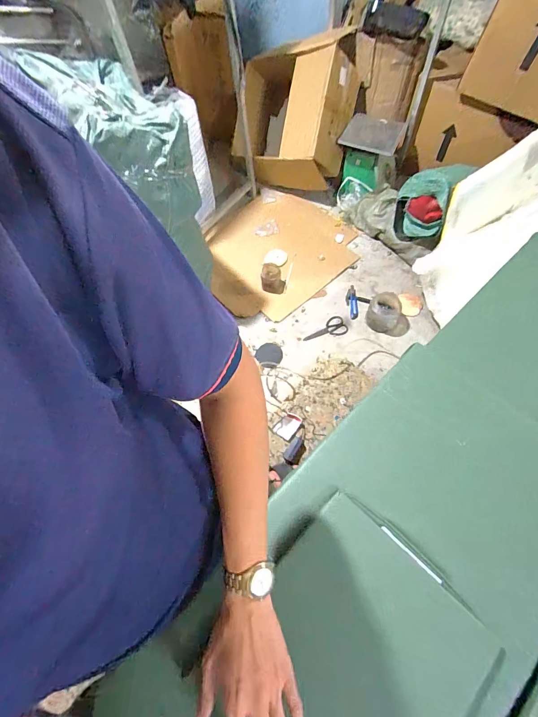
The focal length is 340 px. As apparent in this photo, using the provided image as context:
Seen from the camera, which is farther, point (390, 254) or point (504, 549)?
point (390, 254)

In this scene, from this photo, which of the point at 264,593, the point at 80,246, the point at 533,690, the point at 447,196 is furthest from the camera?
the point at 447,196

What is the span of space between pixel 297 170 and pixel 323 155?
15.0cm

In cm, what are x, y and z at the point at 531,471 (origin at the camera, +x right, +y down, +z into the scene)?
(37.4, 16.1, 47.9)

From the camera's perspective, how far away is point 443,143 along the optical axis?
1536mm

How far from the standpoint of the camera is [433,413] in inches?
21.43

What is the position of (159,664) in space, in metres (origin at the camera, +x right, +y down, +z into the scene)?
(-0.147, 0.410, 0.451)

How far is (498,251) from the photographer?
145.7 centimetres

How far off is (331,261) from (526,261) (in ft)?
3.351

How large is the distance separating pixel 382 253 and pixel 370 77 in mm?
764

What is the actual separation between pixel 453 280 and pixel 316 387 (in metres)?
0.737

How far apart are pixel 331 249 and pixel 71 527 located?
5.572ft

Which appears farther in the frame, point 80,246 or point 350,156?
point 350,156

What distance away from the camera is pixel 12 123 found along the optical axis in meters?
0.118

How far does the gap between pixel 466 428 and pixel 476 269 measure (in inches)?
47.50

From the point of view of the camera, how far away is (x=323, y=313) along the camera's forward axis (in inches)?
61.64

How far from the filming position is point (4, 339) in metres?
0.131

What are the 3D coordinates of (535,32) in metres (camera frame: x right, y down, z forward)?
(0.896, -1.093, 1.128)

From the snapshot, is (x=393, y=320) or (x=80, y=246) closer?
(x=80, y=246)

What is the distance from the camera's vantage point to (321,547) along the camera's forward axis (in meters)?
0.479

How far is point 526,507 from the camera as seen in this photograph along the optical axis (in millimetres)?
462

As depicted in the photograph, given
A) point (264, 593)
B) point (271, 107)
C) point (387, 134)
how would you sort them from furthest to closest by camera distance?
point (271, 107)
point (387, 134)
point (264, 593)

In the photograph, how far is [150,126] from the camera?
3.228 ft
